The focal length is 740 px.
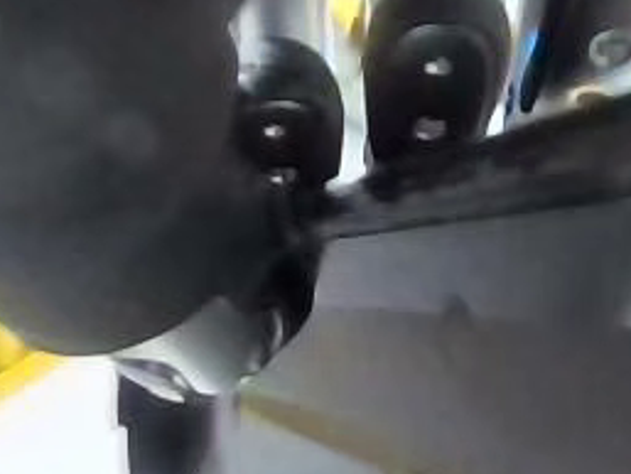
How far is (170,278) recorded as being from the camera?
0.244 feet

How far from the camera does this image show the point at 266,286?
8.9 cm

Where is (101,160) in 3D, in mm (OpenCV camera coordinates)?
(-18, -6, 63)

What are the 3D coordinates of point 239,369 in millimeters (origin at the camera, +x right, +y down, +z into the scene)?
(-9, 16, 93)

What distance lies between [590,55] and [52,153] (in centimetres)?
6.1

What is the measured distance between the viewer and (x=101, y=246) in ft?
0.229

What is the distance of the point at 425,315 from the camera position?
0.313 feet

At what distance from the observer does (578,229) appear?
7.6cm

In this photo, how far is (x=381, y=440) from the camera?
0.118m

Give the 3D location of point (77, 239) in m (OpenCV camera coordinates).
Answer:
(-0.022, 0.000, 0.069)

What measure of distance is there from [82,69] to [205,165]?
16mm

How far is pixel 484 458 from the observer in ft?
0.330

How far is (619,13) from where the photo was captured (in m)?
0.082

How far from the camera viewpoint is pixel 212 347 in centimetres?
8.4

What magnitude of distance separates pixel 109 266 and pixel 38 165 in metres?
0.014
